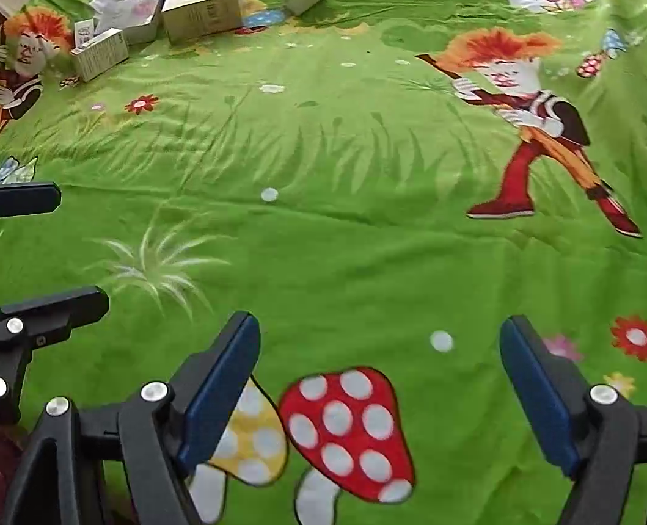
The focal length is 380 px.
From the camera's viewpoint, the farther of the surface at [566, 228] and the surface at [202, 420] is the surface at [566, 228].
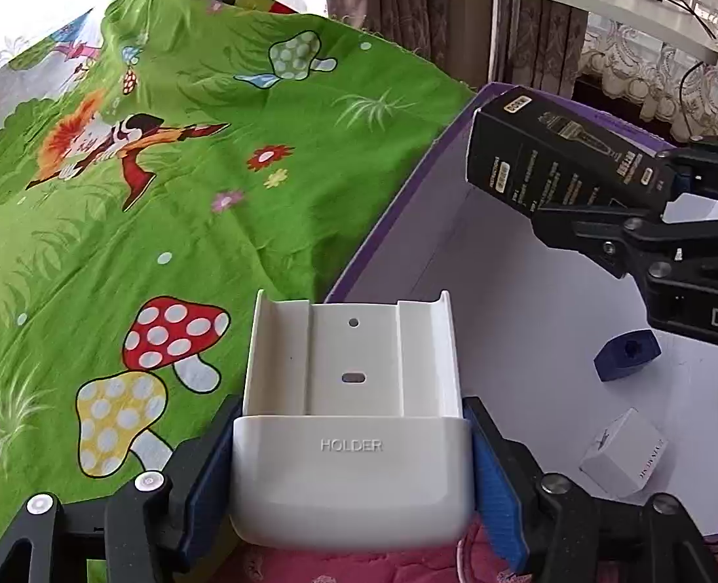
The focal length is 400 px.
From the camera's viewpoint, the farther of the surface at [402, 428] and the surface at [41, 126] is the surface at [41, 126].
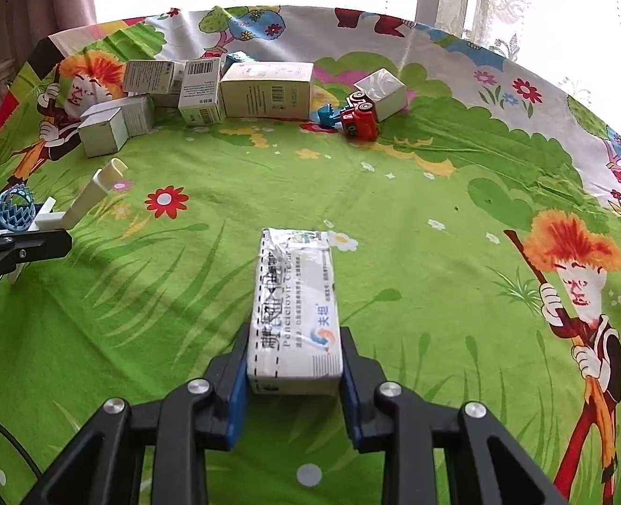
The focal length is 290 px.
From the camera's viewpoint, the farther of the surface at [420, 250] and the surface at [480, 88] is the surface at [480, 88].
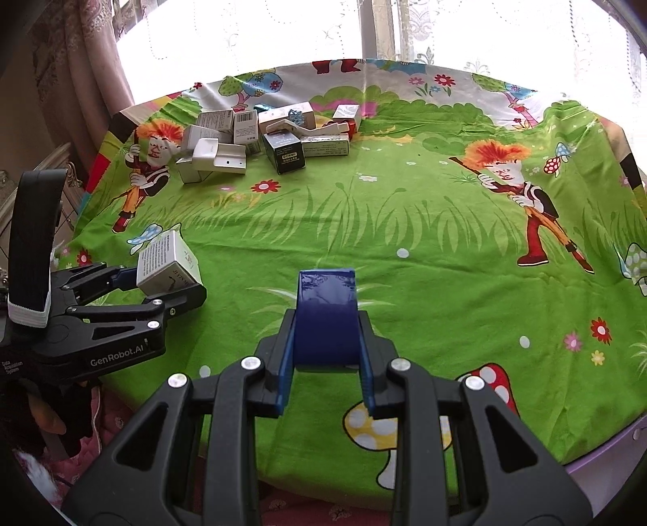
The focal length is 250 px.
From the camera's viewpoint, the farther of the surface at [327, 257] and the surface at [413, 394] is the surface at [327, 257].
